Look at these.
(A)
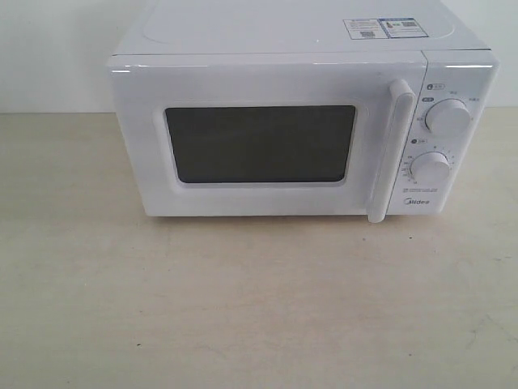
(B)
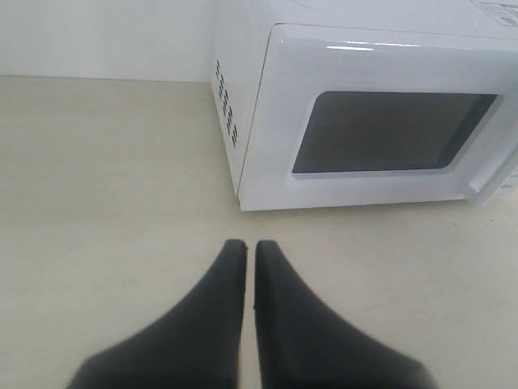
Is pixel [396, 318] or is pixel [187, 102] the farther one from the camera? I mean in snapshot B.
Pixel [187, 102]
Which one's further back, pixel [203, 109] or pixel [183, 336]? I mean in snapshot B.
Pixel [203, 109]
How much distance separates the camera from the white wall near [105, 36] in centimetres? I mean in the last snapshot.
Approx. 61.4 centimetres
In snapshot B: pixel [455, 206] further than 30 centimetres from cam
Yes
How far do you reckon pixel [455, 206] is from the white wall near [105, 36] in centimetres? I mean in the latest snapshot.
Approx. 58.7 centimetres
